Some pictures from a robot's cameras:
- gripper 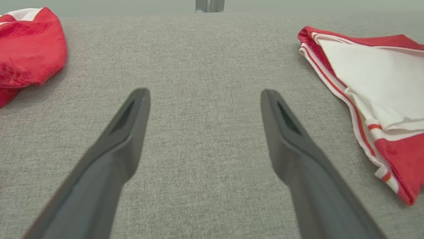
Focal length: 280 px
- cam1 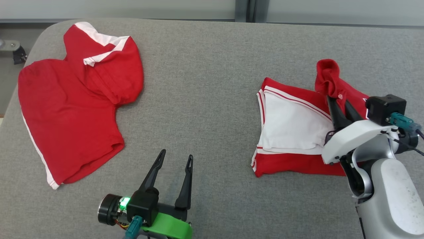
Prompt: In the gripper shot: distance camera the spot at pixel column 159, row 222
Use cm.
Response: 17.6 cm.

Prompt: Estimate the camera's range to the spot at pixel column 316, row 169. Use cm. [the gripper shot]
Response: 7.5 cm.

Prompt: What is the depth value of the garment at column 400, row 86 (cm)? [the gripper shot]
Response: 24.4 cm.

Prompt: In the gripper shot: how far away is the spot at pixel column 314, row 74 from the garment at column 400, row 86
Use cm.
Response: 7.5 cm.

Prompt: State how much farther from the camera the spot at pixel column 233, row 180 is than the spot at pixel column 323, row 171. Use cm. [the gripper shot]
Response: 12.4 cm.

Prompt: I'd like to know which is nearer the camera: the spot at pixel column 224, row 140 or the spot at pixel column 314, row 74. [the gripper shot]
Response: The spot at pixel column 224, row 140.

